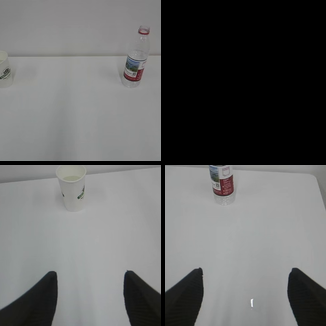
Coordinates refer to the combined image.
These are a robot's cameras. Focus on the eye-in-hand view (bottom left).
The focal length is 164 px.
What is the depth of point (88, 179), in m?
0.613
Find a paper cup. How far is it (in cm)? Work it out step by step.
Location: (72, 188)
Edges: (60, 188), (84, 188)
Span in the image = 84 − 60 = 24 px
Actual span ≈ 6.5 cm
Distance = focal length × actual span / span in the image = 164 × 6.5 / 24 = 44.4 cm
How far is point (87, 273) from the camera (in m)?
0.381
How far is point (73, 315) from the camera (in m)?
0.326
